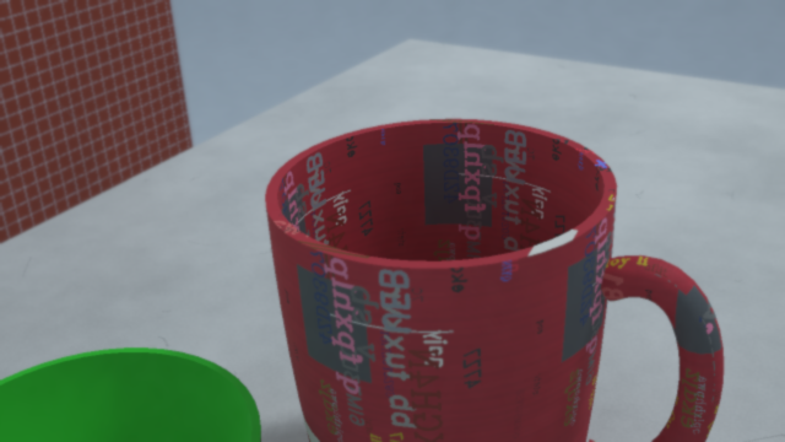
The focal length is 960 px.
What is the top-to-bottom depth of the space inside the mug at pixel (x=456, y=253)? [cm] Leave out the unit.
8.9
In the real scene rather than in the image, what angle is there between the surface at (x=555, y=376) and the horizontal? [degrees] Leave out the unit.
87
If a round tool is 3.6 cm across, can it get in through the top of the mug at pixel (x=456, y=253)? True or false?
true
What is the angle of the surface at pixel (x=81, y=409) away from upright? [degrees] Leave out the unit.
19
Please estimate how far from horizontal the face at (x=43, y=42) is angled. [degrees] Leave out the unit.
90
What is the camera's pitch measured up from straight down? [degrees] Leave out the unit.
63
